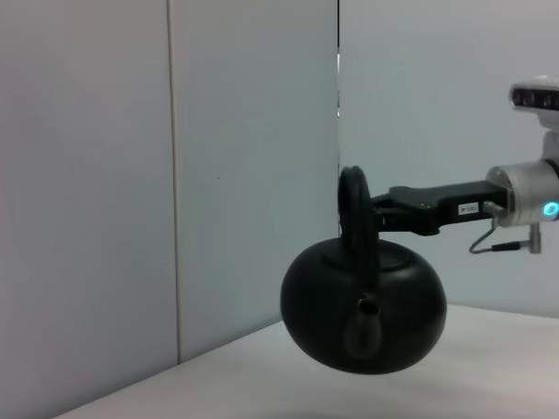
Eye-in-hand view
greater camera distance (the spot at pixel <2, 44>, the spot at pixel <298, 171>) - the spot at pixel <298, 171>
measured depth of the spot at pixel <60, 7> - 494mm
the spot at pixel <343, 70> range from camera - 933mm
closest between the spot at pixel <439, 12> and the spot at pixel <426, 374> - the spot at pixel <426, 374>
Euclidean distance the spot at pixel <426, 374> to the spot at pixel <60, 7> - 500mm
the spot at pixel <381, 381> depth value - 578mm
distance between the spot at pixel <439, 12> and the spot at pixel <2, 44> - 620mm
